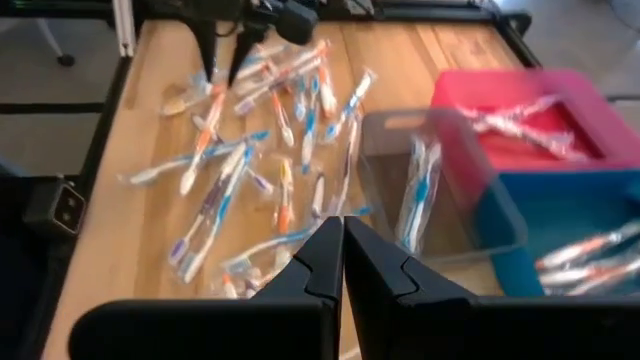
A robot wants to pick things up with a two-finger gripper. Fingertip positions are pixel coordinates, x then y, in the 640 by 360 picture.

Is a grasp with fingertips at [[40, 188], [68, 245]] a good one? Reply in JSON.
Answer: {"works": true}

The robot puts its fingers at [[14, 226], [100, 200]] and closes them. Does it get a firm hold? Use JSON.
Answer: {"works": true}

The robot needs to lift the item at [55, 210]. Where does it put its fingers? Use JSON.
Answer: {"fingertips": [[22, 240], [91, 187]]}

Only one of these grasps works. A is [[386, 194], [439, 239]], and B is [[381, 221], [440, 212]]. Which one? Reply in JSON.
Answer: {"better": "B", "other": "off_balance"}

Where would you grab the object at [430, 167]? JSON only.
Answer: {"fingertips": [[383, 222], [437, 213]]}

